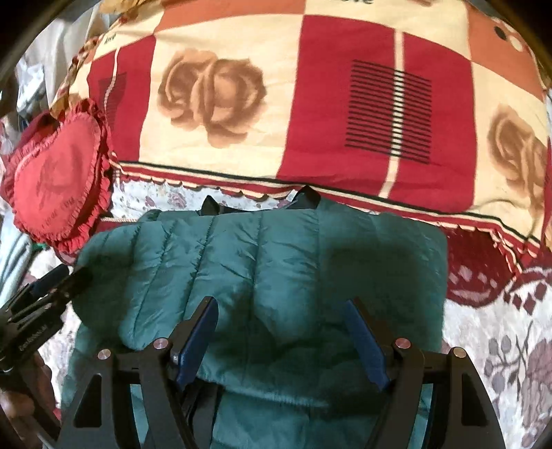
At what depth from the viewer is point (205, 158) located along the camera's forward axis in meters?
0.280

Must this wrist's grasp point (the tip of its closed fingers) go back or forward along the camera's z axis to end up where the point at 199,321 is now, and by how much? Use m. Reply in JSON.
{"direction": "back", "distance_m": 0.042}

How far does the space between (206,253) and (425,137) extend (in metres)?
0.295

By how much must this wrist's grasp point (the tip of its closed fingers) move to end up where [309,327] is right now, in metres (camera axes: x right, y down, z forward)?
(0.022, 0.024, 0.019)

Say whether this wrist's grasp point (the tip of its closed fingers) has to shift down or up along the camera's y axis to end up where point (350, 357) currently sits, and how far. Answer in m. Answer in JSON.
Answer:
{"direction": "down", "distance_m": 0.047}

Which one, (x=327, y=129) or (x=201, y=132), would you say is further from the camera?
(x=201, y=132)

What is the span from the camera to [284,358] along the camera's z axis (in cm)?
14.2

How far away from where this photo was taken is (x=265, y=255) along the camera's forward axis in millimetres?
178

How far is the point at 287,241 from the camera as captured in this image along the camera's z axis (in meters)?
0.182

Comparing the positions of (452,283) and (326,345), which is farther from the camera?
(452,283)

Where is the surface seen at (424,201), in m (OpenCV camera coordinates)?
(0.194, -0.058, 0.232)

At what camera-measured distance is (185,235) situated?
20.5 centimetres

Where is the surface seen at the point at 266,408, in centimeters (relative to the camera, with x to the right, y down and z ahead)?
(-0.9, 12.2, 12.7)

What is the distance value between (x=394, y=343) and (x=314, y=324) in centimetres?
8.6

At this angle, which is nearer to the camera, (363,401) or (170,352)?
(170,352)

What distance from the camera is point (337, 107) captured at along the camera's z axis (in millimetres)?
219

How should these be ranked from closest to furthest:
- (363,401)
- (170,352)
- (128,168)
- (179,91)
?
(170,352), (363,401), (179,91), (128,168)

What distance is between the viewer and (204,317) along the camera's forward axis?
0.093 meters

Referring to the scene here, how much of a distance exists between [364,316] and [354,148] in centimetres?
21.6

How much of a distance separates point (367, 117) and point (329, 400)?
297 millimetres

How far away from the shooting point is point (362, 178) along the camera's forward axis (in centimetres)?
24.3

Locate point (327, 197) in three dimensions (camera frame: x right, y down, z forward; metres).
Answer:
(0.064, -0.062, 0.265)

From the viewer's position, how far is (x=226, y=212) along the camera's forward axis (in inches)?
11.64

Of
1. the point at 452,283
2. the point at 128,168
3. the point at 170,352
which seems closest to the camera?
the point at 170,352

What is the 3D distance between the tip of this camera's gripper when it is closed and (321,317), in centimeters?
4.1

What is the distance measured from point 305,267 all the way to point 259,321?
0.055 metres

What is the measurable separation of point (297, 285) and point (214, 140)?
23.5 centimetres
